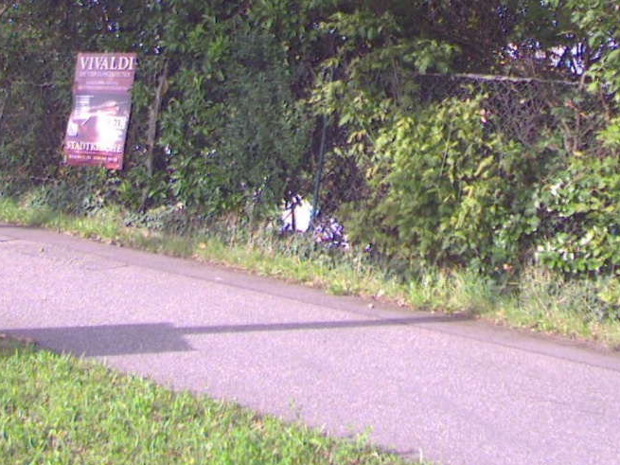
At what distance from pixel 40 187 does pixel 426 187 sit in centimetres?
484

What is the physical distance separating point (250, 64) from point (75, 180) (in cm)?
230

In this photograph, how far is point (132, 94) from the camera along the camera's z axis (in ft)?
31.3

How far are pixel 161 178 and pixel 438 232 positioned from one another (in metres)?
3.10

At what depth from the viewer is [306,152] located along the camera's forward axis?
8.48 m

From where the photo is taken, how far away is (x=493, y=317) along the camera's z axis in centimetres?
729

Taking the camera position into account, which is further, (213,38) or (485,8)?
(485,8)

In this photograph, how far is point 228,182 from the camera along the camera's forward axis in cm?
897

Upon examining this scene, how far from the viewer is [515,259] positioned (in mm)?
7590

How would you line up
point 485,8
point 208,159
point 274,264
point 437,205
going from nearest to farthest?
point 437,205 < point 274,264 < point 208,159 < point 485,8

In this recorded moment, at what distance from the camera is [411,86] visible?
26.2 feet

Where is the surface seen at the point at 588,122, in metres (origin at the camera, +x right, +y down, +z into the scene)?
(2.47, -0.95, 8.38)

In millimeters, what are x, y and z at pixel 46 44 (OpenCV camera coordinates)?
(-3123, -2129, 10804)

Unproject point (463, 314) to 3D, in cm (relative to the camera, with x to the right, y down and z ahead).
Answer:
(117, 60, 734)

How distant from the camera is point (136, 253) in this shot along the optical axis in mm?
8556

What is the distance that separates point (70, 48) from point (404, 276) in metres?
5.08

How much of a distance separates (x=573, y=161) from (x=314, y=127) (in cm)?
231

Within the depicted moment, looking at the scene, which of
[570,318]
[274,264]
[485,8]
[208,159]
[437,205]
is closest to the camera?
[570,318]

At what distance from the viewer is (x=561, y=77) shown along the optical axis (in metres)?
8.25

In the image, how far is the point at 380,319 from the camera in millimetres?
6960

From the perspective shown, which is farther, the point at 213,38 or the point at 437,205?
the point at 213,38

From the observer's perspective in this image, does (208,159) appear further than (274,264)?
Yes

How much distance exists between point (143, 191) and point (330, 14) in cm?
258
